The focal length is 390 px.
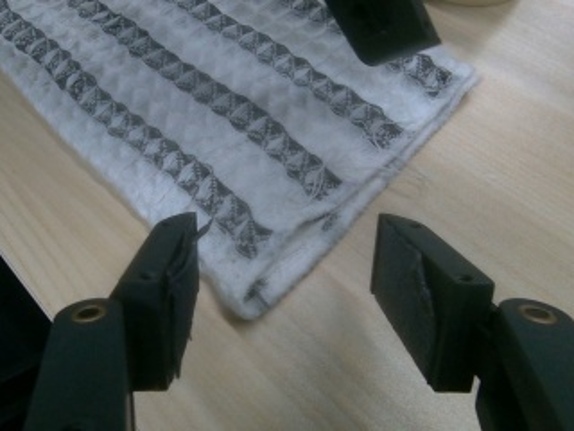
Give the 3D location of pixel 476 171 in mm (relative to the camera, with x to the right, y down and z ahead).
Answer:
(71, -17, 154)

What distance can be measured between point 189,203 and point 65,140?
6.0 centimetres

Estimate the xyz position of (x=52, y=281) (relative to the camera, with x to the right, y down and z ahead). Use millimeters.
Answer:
(-78, 22, 122)

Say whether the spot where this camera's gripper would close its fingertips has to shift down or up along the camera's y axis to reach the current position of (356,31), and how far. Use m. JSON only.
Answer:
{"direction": "up", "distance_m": 0.065}

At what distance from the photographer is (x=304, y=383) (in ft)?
0.376

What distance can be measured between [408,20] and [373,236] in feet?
0.223

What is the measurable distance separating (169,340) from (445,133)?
0.137 m

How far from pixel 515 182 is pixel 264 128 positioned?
0.317 feet

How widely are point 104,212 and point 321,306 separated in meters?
0.083

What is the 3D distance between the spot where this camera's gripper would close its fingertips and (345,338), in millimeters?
38

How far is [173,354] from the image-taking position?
0.070 m

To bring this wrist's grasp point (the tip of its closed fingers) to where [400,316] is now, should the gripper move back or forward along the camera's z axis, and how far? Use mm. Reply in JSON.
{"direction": "back", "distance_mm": 26}

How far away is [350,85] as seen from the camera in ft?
0.557

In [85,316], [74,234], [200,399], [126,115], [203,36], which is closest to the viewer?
[85,316]

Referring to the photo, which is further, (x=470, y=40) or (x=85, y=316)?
(x=470, y=40)

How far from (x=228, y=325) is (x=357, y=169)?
75 mm

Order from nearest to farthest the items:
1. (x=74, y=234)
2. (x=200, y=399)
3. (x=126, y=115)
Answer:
(x=200, y=399) < (x=74, y=234) < (x=126, y=115)

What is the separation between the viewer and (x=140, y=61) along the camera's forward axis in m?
0.171

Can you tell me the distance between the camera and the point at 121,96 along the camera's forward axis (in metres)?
0.161

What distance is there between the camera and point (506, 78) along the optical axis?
0.179m

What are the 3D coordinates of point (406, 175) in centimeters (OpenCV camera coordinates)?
(4.4, -1.5, 15.1)

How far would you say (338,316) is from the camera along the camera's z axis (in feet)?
0.409

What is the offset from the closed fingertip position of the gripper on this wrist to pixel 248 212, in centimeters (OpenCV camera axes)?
(-1.2, -0.7, 2.6)

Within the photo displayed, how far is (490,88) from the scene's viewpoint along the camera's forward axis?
17.5cm

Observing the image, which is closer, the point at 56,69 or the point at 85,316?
the point at 85,316

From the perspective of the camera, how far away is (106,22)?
18.2cm

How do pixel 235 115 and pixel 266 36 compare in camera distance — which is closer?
pixel 235 115
